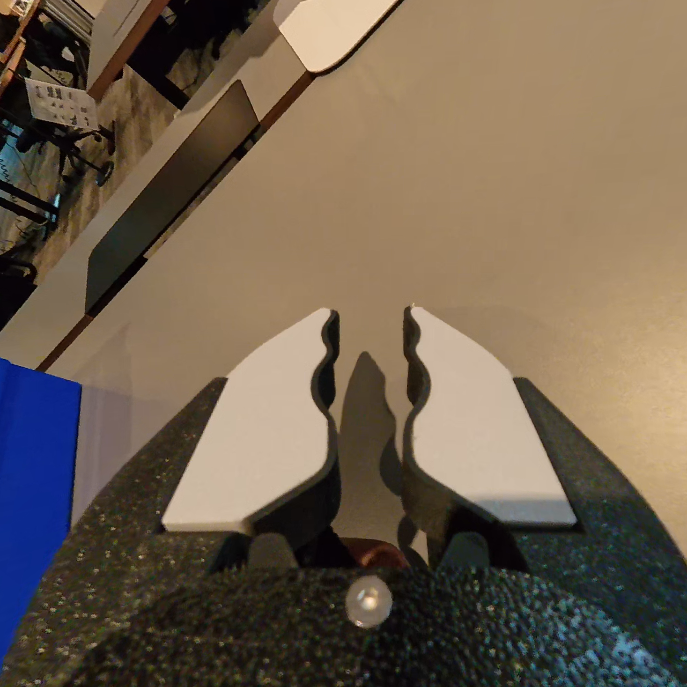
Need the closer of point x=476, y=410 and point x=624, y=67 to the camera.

Point x=476, y=410.

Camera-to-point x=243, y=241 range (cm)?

26.5 cm.

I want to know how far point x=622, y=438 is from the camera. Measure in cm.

10.4 cm.

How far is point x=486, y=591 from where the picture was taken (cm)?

5.0 cm.

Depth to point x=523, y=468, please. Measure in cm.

7.0 cm.

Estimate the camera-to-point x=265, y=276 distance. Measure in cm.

23.7 cm.

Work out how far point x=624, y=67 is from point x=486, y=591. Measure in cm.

18.8 cm.

